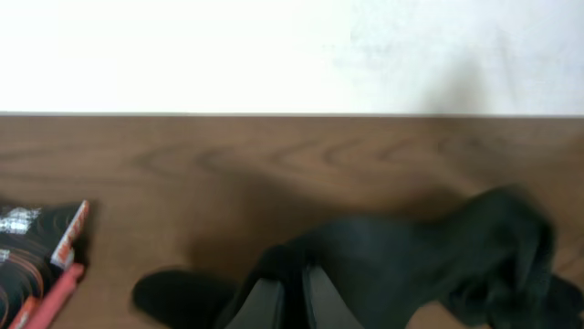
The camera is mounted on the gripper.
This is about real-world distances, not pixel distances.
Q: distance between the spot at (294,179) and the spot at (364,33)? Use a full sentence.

The distance of the spot at (294,179) from the spot at (364,33) is about 0.249 meters.

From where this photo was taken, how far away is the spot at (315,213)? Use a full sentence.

The estimated depth of the spot at (315,213) from the camera is 0.438 meters.

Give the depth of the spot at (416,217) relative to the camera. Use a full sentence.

From the viewpoint of this photo, the spot at (416,217) is 0.468 meters away.

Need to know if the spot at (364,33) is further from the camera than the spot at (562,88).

No

